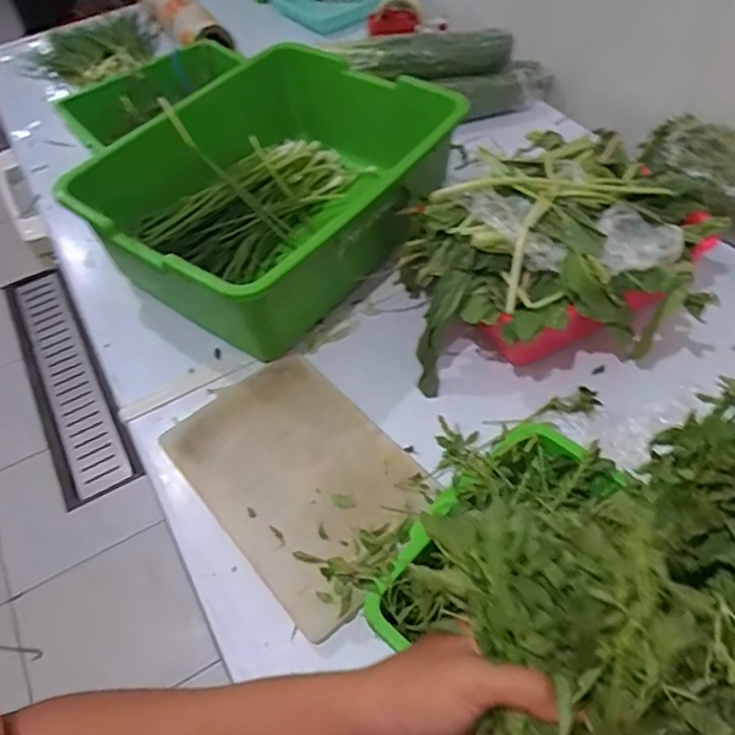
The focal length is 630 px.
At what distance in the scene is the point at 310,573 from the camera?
582 mm

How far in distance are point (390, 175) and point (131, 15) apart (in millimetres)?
1092

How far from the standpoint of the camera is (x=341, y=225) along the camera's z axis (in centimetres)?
69.3

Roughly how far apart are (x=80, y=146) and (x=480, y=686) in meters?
1.170

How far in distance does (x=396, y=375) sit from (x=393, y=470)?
0.210 m

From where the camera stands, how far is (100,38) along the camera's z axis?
1.528m

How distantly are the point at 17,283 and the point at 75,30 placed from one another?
1070 mm

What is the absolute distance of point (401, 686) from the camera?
0.343m

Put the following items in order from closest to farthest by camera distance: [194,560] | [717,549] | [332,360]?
1. [717,549]
2. [194,560]
3. [332,360]

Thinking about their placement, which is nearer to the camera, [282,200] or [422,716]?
[422,716]

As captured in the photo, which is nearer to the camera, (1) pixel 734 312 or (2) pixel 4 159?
(1) pixel 734 312

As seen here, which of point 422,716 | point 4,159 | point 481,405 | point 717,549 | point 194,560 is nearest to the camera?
point 422,716

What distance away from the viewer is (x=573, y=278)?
0.653 meters

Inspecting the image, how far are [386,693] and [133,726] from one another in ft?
0.516

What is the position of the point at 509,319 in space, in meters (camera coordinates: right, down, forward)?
(0.149, -0.050, 0.654)

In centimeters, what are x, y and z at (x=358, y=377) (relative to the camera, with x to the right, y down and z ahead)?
(-1.2, 1.4, 82.2)

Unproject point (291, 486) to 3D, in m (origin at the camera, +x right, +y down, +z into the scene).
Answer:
(-0.079, 0.124, 0.651)

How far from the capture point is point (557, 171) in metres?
0.740

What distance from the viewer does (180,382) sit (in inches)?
30.75

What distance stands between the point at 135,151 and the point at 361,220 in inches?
13.83

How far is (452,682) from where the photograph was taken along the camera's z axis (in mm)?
333

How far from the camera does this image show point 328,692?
35.9cm

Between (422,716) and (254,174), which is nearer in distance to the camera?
(422,716)
